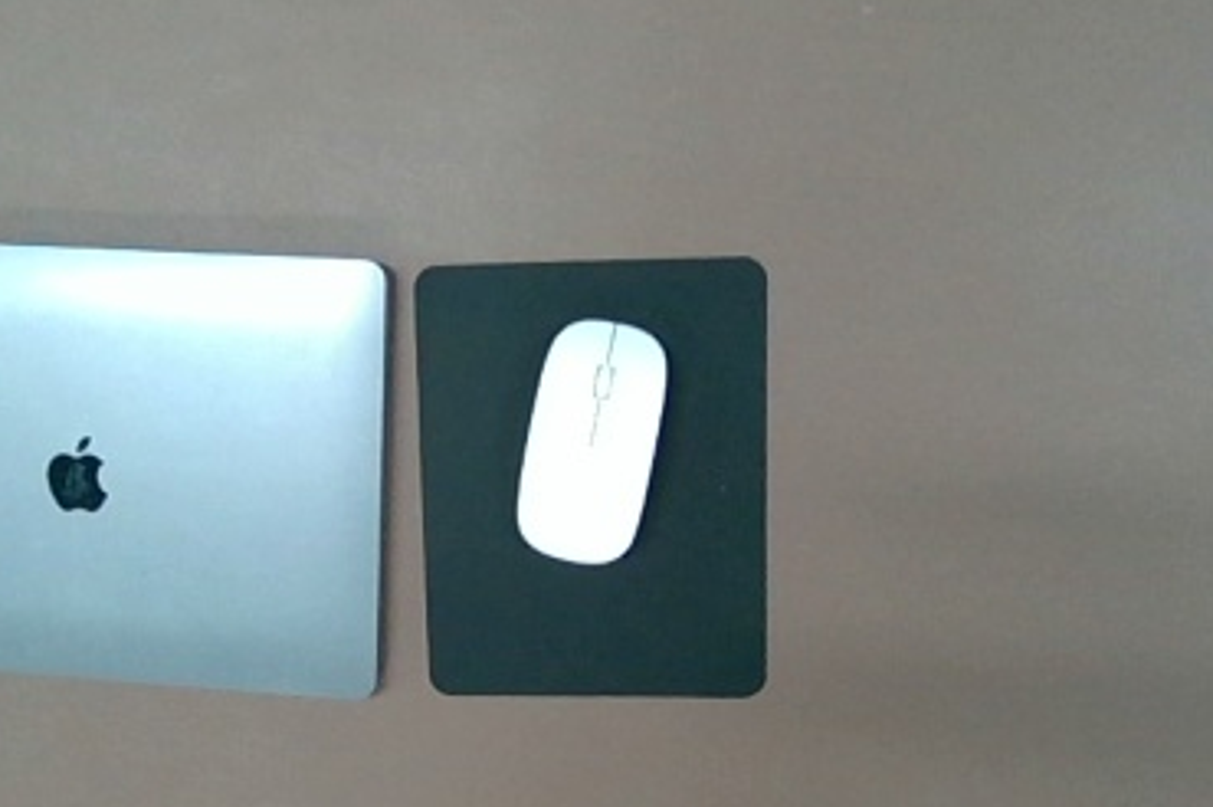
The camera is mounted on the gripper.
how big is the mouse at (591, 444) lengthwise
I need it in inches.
4 in.
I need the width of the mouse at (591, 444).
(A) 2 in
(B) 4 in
A
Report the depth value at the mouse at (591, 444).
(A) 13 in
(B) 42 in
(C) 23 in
C
